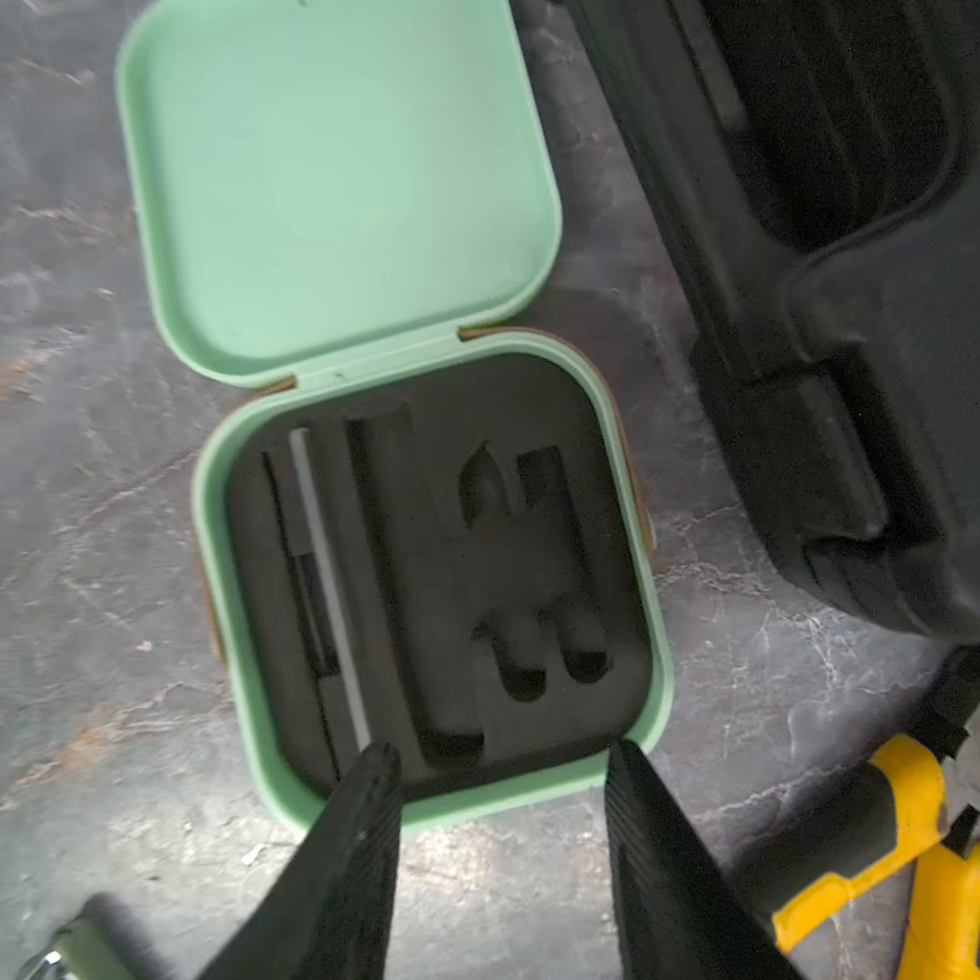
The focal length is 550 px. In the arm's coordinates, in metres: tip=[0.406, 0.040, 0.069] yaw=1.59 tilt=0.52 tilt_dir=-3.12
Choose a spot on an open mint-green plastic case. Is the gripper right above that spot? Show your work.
Open mint-green plastic case: at (336, 169)
Where the gripper would land: (507, 699)
Offset right in the image ≈ -0.047 m
Offset up in the image ≈ 0.130 m
Image right, in the arm's axes = (cos(yaw), sin(yaw)) = (cos(1.59), sin(1.59)) = (-0.019, 1.000)
Image up, in the arm's axes = (-sin(yaw), cos(yaw)) = (-1.000, -0.019)
Move = offset right · image right + offset up · image up = -0.047 · (-0.019, 1.000) + 0.130 · (-1.000, -0.019) = (-0.129, -0.049) m
Goal = tip + move = (0.406, 0.040) + (-0.129, -0.049) = (0.277, -0.009) m
Length of the move = √((-0.129)² + (-0.049)²) = 0.138 m
Lined up (within 0.02 m)? 0.138 ≥ 0.02, so no
